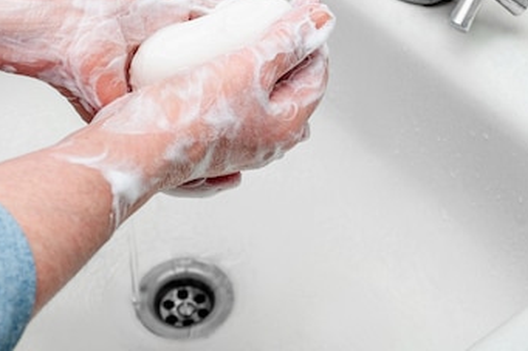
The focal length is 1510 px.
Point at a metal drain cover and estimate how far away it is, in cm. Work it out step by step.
Position in the image: (185, 299)
Endpoints: (137, 306), (233, 291)
Size in the image = √((233 - 137)² + (306 - 291)²) = 97 px
Physical size ≈ 6.8 cm
Depth = focal length × physical size / size in the image = 1510 × 6.8 / 97 = 105.9 cm
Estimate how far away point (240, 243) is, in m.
1.073
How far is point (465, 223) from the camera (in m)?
1.018
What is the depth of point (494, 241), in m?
0.995
